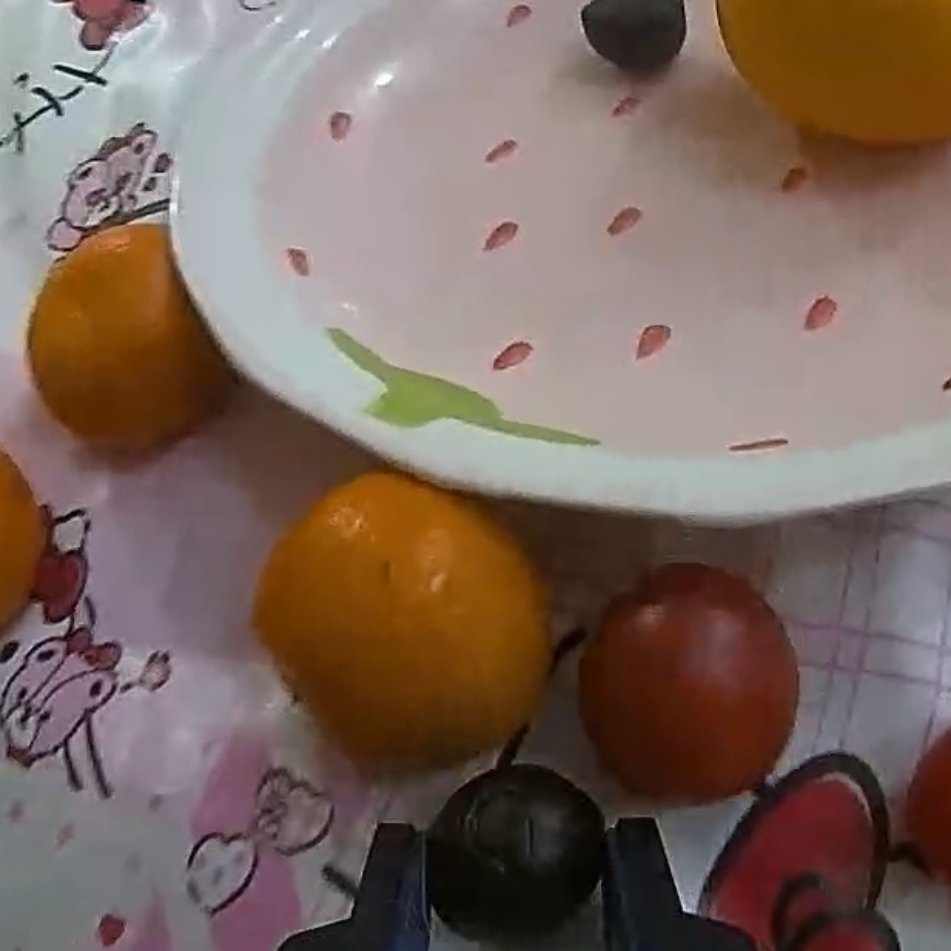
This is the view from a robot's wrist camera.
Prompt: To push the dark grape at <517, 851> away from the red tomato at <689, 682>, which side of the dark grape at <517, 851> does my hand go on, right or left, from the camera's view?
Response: right

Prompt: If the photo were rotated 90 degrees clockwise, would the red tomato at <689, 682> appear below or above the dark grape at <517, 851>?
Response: below

